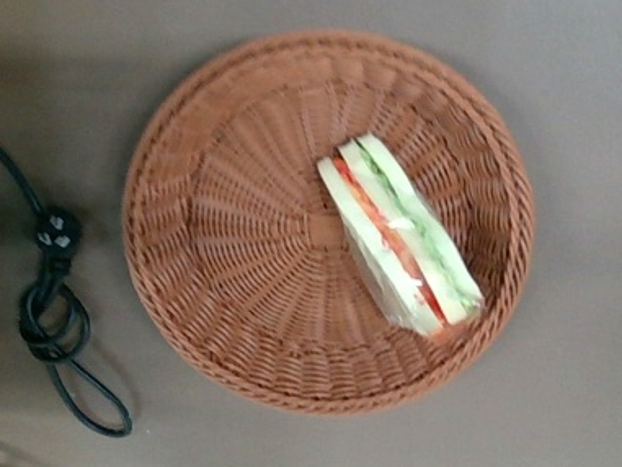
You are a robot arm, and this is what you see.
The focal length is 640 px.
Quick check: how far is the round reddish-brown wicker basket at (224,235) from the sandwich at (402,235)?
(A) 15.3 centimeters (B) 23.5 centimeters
A
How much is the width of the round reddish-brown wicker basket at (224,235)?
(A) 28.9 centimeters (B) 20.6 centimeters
A
